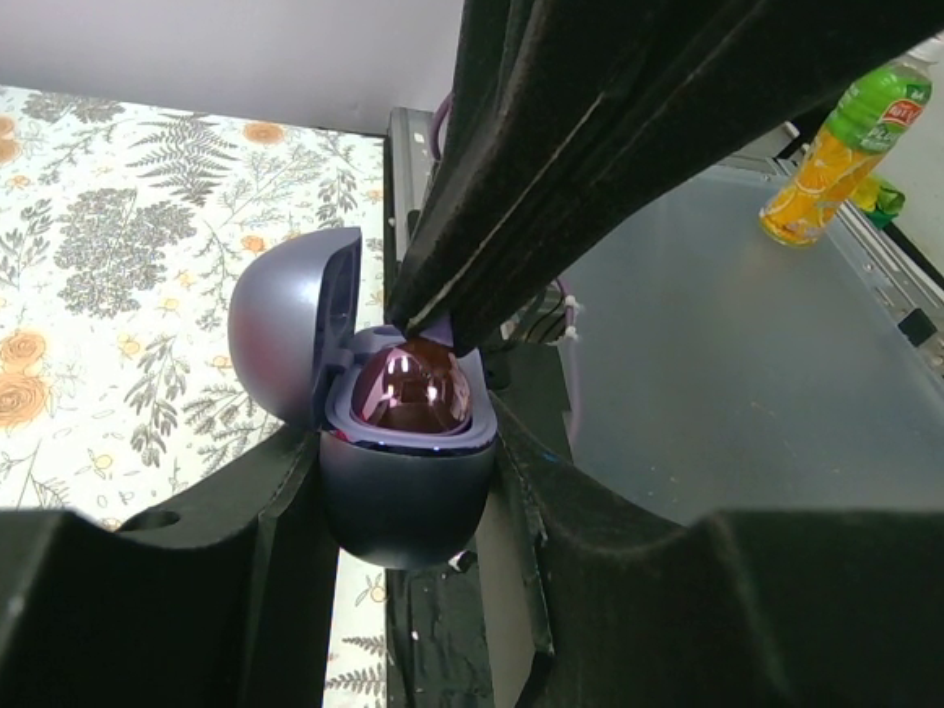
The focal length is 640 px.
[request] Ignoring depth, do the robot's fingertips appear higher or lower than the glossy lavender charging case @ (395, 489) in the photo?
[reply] Higher.
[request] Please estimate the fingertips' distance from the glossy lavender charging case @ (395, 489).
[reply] About 60mm.
